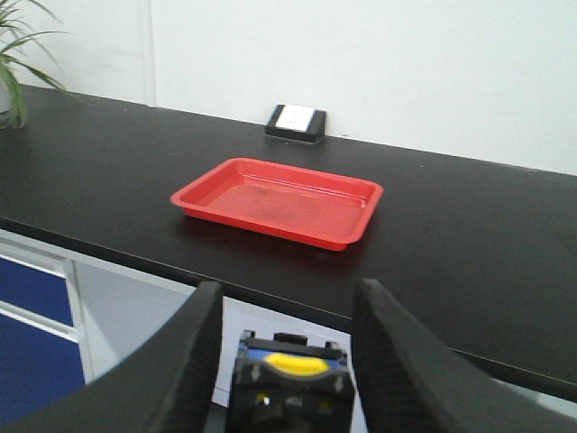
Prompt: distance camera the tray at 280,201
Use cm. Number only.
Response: 84.6

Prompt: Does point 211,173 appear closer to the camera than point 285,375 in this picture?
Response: no

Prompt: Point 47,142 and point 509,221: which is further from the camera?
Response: point 47,142

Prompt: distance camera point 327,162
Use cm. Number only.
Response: 106.1

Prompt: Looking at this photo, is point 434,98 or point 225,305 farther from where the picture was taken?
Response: point 434,98

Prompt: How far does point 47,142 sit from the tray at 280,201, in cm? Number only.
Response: 62.1

